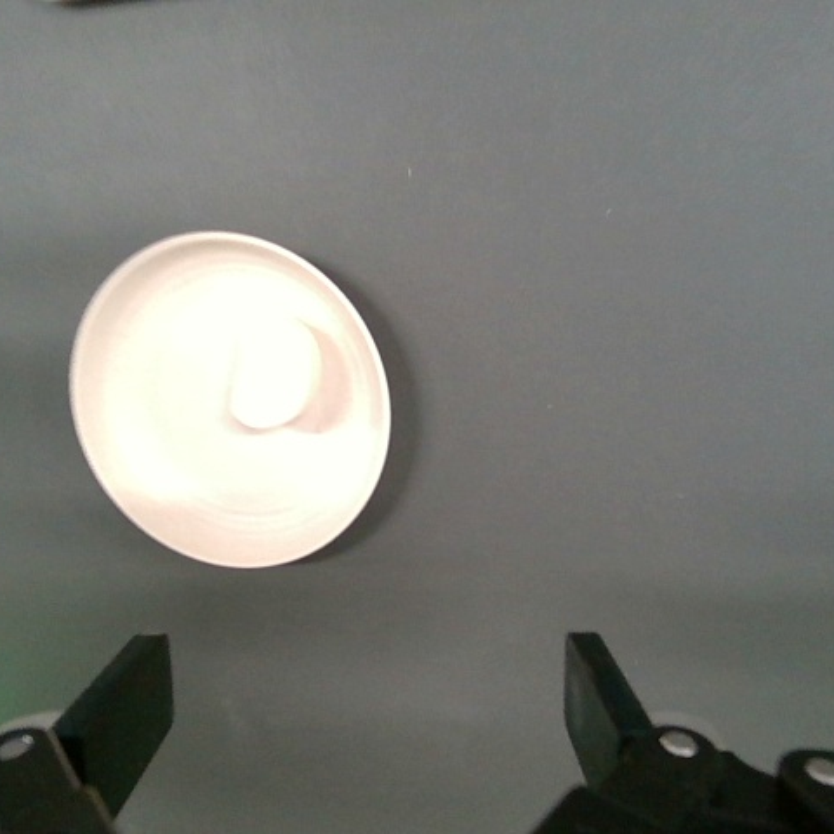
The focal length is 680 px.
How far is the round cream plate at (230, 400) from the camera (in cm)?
39.4
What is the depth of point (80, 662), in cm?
47.4
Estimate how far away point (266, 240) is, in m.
0.390
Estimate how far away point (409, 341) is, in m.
0.387
